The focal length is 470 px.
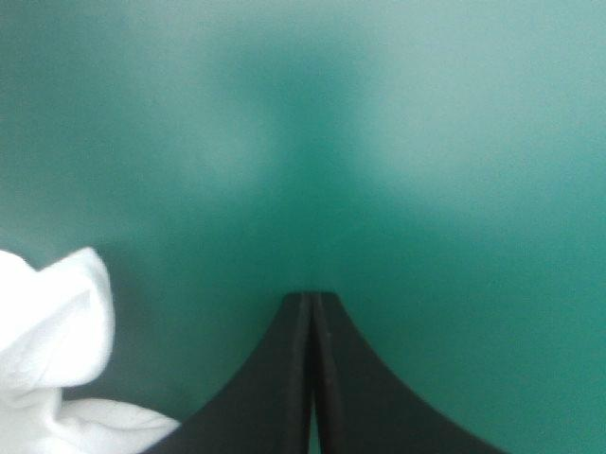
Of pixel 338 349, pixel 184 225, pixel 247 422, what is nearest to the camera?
pixel 247 422

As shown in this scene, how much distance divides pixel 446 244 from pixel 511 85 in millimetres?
39

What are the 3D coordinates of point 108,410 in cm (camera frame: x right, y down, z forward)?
(-5.0, 5.3, 12.1)

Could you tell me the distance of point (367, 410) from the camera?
0.229 ft

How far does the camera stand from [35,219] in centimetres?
11.2

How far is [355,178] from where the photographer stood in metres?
0.11

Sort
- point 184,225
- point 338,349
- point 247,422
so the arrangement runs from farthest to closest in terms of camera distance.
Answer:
point 184,225 > point 338,349 > point 247,422

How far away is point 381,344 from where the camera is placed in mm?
122

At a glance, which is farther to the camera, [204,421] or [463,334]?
[463,334]

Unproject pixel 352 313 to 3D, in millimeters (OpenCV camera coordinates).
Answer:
(13, 28, 119)

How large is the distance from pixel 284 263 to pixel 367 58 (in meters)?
0.05

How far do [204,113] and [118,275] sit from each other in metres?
0.05

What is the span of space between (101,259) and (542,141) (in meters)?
0.11

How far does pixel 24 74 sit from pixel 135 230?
0.04 meters

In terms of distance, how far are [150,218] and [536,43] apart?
0.09 metres

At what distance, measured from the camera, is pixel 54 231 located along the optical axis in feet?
0.37

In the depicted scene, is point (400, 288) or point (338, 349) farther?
point (400, 288)

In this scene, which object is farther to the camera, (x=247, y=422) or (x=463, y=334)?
(x=463, y=334)

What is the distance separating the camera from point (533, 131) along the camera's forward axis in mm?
105

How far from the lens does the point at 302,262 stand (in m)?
0.12

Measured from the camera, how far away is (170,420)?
12.4cm

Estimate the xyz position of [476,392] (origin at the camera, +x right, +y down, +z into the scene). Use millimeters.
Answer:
(47, 50, 126)

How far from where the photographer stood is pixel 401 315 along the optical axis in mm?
119
